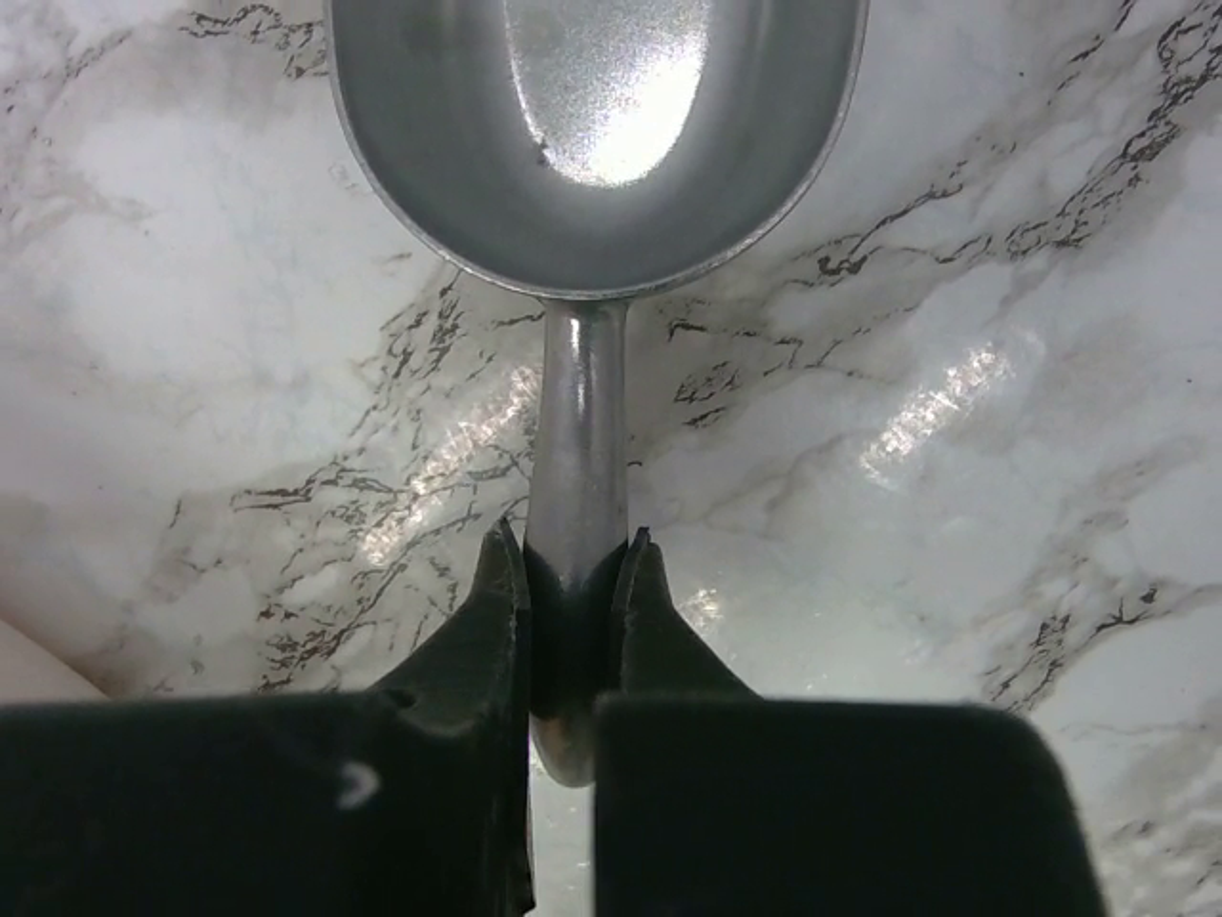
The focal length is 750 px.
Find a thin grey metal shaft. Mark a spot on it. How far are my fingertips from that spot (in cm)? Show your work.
Where the fingertips would meet: pixel (585, 562), depth ≈ 14.9 cm
Thin grey metal shaft: pixel (579, 482), depth ≈ 12.9 cm
Forward = object depth - fingertip depth = 12.9 - 14.9 = -2.0 cm
Right of the fingertips ≈ 0.0 cm
Down from the fingertips ≈ -1.6 cm
Total distance = √(forward² + right² + down²) = √((-2.0)² + 0.0² + (-1.6)²) = 2.6 cm
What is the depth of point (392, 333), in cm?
16.6
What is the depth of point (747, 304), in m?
0.157
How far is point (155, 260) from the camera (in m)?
0.167
